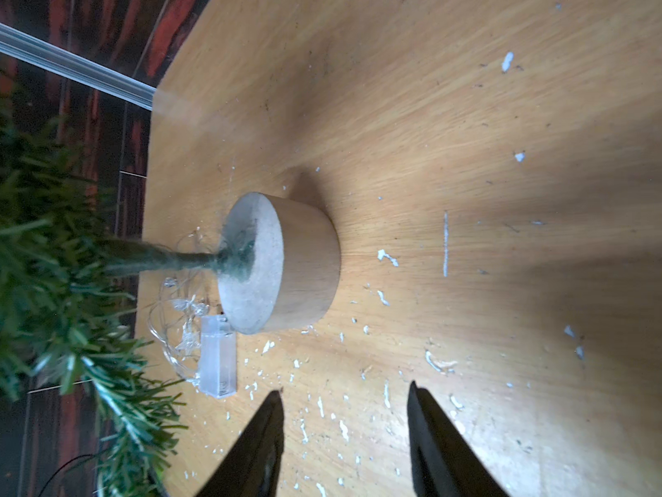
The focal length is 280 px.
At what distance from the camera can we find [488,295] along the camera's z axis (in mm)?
128

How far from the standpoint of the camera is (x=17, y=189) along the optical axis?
117 millimetres

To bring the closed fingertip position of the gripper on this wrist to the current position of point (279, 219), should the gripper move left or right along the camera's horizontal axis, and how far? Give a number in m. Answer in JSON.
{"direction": "left", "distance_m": 0.035}

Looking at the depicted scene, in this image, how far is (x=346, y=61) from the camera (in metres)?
0.210

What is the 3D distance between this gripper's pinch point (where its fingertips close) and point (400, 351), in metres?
0.073

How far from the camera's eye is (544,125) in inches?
4.60

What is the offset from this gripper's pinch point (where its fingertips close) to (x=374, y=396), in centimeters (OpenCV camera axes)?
(2.3, 3.4, 7.4)

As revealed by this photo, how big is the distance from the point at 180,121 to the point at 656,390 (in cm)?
62.7

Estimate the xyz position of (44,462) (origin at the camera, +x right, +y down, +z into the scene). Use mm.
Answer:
(-589, 409, 596)

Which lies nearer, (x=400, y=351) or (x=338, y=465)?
(x=400, y=351)

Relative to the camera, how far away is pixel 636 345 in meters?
0.093

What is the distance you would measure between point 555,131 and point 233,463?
158 mm

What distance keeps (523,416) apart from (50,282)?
0.207 m

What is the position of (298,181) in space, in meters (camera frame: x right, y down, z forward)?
(-0.028, -0.055, 0.242)

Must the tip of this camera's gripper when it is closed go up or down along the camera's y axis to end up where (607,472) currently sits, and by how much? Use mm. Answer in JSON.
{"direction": "down", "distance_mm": 25}

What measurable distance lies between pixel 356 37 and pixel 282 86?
0.096 m

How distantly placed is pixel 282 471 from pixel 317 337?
112 mm

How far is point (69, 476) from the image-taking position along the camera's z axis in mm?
624

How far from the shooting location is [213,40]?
1.383 ft

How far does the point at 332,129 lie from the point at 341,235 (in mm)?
79

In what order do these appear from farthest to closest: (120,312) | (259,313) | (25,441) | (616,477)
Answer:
(25,441)
(259,313)
(120,312)
(616,477)

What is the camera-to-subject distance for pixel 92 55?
643 mm

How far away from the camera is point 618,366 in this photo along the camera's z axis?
9.6 centimetres

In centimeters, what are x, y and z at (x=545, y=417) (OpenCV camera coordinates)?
(8.8, 6.4, 11.0)

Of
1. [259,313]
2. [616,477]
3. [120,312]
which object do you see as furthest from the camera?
[259,313]

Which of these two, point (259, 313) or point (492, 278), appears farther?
point (259, 313)
